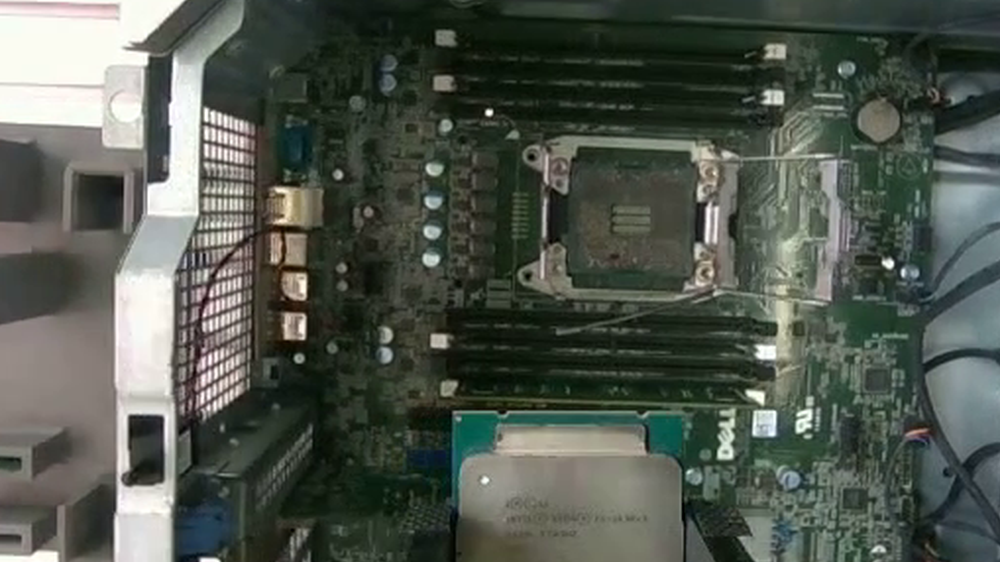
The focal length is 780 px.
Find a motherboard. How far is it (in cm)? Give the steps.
Location: (645, 221)
Opposite edges: (273, 299), (905, 327)
Apparent size = √((905 - 273)² + (327 - 299)²) = 633 px
Physical size ≈ 29.9 cm
Depth = focal length × physical size / apparent size = 780 × 29.9 / 633 = 36.8 cm
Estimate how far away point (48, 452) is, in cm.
36.9
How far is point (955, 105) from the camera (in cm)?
38.2
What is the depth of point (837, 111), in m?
0.370
